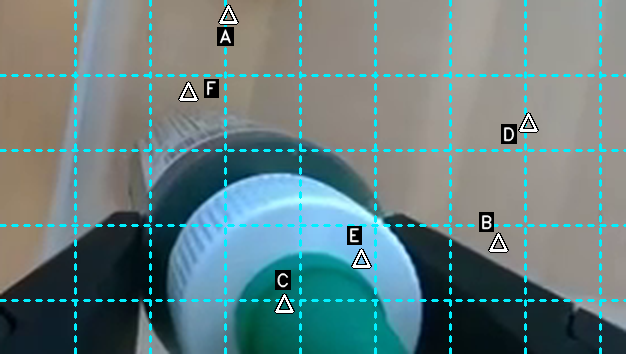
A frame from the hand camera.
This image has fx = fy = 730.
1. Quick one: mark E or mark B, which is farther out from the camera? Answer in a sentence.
That's mark B.
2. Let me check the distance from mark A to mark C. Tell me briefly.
Best guess: 12.0 centimeters.
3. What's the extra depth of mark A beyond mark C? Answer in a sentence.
That's about 10.5 centimeters.
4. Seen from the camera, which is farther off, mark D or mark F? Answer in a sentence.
I'd go with mark D.
